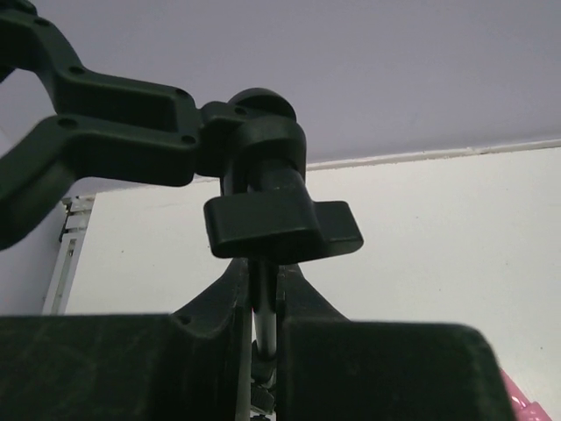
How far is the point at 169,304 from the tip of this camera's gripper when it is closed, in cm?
27.0

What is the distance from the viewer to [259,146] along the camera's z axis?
0.105 m

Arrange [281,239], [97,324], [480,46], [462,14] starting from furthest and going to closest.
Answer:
[480,46] > [462,14] > [281,239] > [97,324]

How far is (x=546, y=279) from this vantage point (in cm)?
38.9

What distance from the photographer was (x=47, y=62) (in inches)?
4.13

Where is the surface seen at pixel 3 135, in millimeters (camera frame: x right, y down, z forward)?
(-330, -93, 401)

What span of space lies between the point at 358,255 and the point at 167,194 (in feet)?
0.885

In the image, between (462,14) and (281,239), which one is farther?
(462,14)

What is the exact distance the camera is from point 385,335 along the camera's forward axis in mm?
33

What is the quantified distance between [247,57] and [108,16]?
138 millimetres

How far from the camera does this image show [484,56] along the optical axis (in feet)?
1.361

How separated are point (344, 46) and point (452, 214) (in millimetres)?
252

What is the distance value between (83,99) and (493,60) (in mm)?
477

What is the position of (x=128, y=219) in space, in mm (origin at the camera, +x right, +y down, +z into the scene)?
(-204, 7, 451)

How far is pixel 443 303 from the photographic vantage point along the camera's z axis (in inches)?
14.73

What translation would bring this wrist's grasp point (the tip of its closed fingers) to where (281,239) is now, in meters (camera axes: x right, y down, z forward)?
(0.006, -0.013, -0.062)

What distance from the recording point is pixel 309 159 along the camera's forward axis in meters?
0.506

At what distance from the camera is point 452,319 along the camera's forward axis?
1.191ft

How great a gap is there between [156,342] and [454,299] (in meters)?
0.407

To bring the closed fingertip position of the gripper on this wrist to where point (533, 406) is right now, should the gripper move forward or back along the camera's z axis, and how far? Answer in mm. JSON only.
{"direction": "forward", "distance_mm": 141}

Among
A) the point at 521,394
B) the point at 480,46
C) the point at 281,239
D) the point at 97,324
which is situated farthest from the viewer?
the point at 480,46

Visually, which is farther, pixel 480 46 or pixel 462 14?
pixel 480 46

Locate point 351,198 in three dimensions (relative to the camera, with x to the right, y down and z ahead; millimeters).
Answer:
(93, -22, 467)

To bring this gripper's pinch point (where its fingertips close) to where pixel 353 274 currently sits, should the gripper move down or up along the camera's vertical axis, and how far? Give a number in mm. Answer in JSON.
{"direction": "down", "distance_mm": 51}

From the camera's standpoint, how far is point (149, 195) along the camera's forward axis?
1.565 ft

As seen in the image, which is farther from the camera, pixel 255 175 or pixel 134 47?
pixel 134 47

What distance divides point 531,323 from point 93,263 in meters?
0.498
